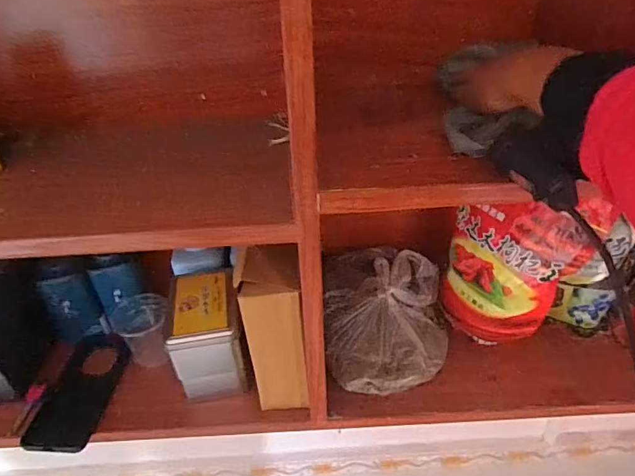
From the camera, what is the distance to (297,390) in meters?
0.521

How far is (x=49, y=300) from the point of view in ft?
1.933

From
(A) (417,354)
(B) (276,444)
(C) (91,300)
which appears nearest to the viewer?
(A) (417,354)

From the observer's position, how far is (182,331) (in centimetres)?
49.1

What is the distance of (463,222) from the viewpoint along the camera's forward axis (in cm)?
57.2

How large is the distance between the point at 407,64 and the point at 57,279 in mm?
509

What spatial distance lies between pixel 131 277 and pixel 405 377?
0.391 meters

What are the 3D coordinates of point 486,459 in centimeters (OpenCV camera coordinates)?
(42.6, 55.7, 115.3)

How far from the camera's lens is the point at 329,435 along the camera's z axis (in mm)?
1079

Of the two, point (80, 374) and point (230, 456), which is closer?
point (80, 374)

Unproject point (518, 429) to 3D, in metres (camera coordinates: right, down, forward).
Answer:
(0.507, 0.482, 1.153)

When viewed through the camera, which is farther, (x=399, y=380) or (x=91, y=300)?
(x=91, y=300)

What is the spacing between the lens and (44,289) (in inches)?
22.84

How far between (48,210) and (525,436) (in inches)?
46.14

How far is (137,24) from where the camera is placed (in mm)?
490

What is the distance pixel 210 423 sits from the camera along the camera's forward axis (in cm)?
58.9

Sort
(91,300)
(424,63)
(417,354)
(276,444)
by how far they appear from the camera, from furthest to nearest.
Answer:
(276,444), (91,300), (417,354), (424,63)

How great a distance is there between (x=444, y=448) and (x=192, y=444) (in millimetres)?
605

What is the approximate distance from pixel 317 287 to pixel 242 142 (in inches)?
10.27

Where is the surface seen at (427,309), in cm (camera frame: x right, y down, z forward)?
(15.2, 9.9, 62.9)

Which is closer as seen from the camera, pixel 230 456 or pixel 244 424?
pixel 244 424

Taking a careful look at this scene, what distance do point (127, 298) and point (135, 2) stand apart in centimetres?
37.1

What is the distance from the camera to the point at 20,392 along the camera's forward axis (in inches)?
23.13
